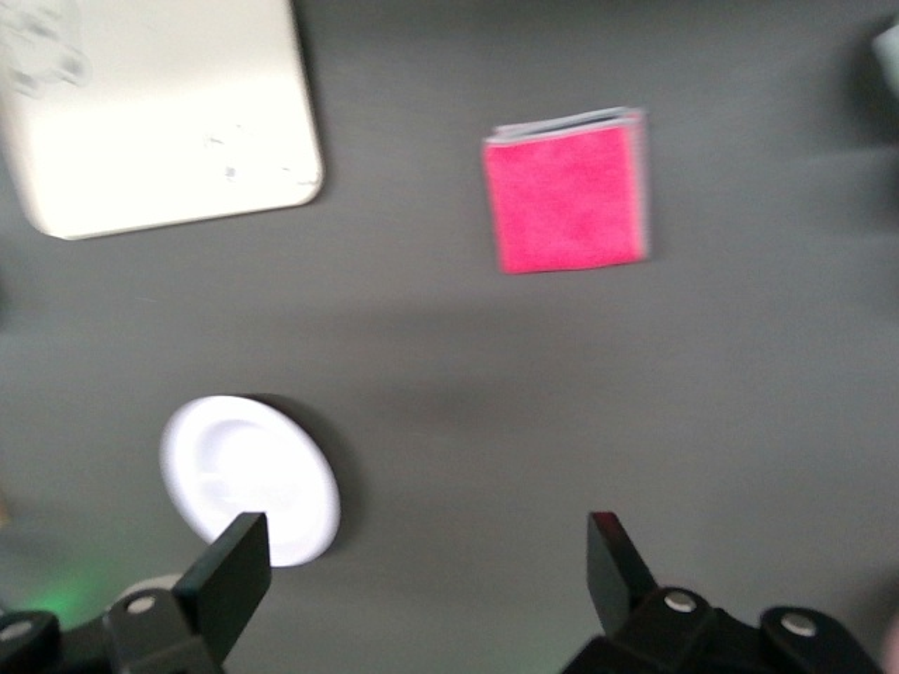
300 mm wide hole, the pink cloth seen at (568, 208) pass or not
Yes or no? yes
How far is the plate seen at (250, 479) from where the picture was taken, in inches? 25.8
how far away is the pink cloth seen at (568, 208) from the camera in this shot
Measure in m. 0.450
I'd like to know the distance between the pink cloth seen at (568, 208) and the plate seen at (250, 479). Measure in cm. 48.7
